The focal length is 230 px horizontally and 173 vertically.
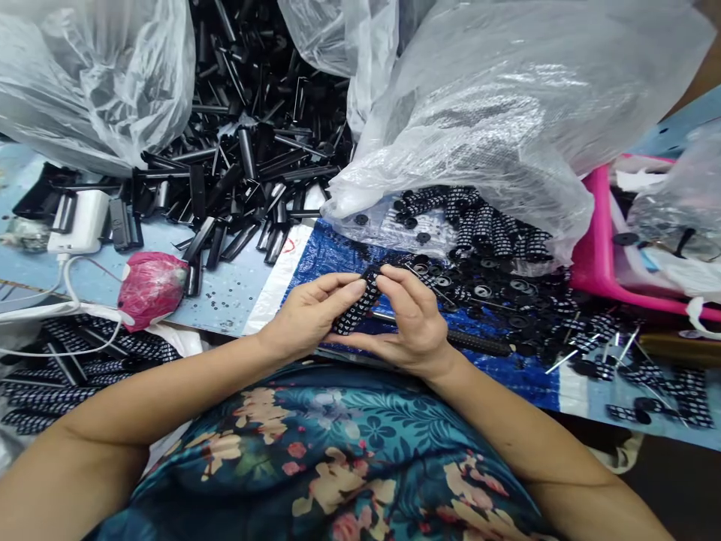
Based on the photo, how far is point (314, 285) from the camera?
0.234 metres

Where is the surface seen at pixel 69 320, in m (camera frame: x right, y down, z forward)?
(-0.488, 0.112, 0.312)

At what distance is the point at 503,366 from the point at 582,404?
11.7 cm

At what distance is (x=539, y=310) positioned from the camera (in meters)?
0.402

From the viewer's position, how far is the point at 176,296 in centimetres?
29.3

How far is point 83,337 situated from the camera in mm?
322

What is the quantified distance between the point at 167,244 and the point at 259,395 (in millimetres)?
339

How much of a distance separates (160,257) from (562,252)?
0.549 m

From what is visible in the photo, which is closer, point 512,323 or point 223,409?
point 223,409

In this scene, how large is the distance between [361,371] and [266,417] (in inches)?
5.78

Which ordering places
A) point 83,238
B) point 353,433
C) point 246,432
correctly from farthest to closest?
point 83,238, point 353,433, point 246,432

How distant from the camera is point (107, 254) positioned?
320 mm

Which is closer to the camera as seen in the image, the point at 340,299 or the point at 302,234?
the point at 340,299

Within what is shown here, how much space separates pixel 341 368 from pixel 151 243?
0.404m

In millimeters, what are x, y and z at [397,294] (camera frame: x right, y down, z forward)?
(29, 27, 207)

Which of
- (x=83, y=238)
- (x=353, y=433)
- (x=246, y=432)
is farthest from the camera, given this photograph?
(x=83, y=238)

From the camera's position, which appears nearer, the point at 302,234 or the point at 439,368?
the point at 439,368

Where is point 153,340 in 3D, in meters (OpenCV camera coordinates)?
(-0.373, 0.168, 0.363)

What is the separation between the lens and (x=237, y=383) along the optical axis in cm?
20.2

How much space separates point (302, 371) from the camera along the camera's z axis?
0.310 m

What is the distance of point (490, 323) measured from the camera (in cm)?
39.3

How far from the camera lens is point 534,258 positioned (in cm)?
41.1

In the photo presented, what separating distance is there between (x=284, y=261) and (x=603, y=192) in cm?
48.7
